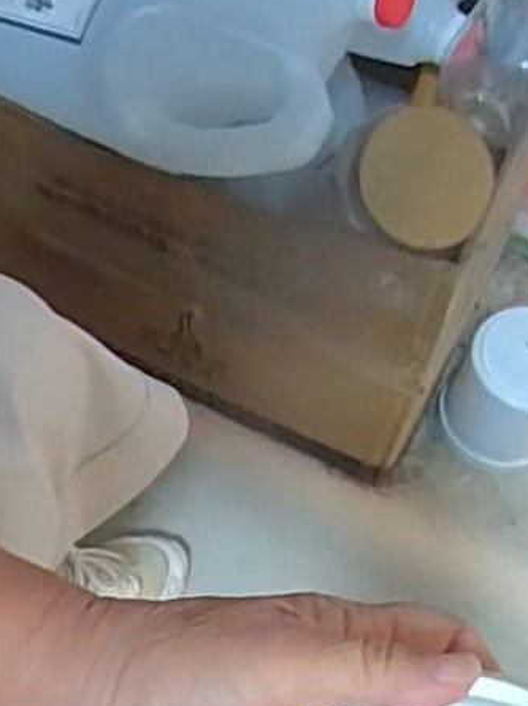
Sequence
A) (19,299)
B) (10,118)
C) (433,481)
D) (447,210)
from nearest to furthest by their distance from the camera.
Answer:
(19,299), (447,210), (10,118), (433,481)

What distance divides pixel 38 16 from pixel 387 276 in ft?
0.93

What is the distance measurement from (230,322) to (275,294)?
8.0 centimetres

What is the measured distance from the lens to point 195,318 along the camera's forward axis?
0.79 metres

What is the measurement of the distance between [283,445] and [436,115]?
413mm

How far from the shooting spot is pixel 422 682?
0.25 meters

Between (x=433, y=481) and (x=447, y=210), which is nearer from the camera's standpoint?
(x=447, y=210)

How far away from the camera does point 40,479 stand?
14.87 inches

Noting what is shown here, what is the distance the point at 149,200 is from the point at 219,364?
0.20 meters

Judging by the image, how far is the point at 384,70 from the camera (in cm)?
75.6

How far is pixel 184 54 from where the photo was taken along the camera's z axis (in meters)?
0.60

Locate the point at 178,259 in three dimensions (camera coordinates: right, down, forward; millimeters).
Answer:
(-67, -72, 720)

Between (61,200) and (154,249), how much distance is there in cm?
8.8

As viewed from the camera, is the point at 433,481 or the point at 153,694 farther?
the point at 433,481

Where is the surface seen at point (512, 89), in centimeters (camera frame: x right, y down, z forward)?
(16.5, -17.3, 62.0)

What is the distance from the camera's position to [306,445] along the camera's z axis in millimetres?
916

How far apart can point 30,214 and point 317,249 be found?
11.25 inches

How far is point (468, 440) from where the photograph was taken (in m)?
0.91

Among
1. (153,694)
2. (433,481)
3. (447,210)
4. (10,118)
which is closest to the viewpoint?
(153,694)

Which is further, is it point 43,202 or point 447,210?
point 43,202

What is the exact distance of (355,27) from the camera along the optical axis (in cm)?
61.7

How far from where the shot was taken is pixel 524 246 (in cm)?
103.7

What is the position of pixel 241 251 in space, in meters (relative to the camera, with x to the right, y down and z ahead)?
(-0.016, -0.072, 0.667)
